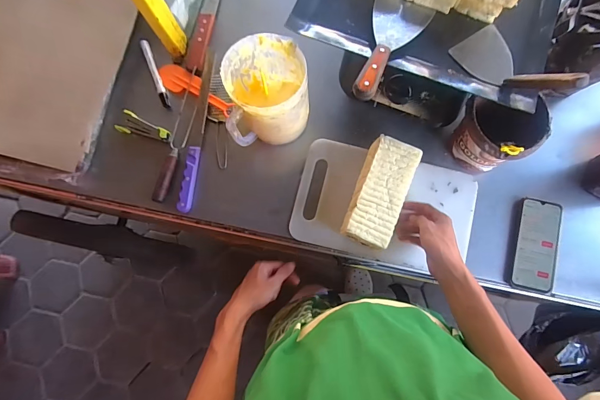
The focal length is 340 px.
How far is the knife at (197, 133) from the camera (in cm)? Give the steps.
Opposite edges: (210, 52), (183, 212)
Real span across the line of sight ≈ 30.1 cm
Span in pixels = sqrt((210 - 183)^2 + (212 - 52)^2) = 162 px
Distance = focal length * real span / span in pixels = 340 * 30.1 / 162 = 63.2 cm
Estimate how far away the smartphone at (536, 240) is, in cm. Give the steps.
Opposite edges: (543, 200), (531, 291)
Real span across the line of sight ≈ 16.8 cm
Span in pixels = sqrt((543 - 531)^2 + (291 - 200)^2) = 92 px
Distance = focal length * real span / span in pixels = 340 * 16.8 / 92 = 62.1 cm
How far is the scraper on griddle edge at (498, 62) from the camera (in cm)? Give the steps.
Opposite edges: (477, 31), (583, 87)
Real span across the line of sight ≈ 17.5 cm
Span in pixels = sqrt((583 - 477)^2 + (87 - 31)^2) = 120 px
Distance = focal length * real span / span in pixels = 340 * 17.5 / 120 = 49.6 cm
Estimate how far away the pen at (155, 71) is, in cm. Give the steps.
Opposite edges: (142, 39), (169, 110)
Real span across the line of sight ≈ 14.3 cm
Span in pixels = sqrt((169 - 142)^2 + (110 - 39)^2) = 76 px
Distance = focal length * real span / span in pixels = 340 * 14.3 / 76 = 64.0 cm
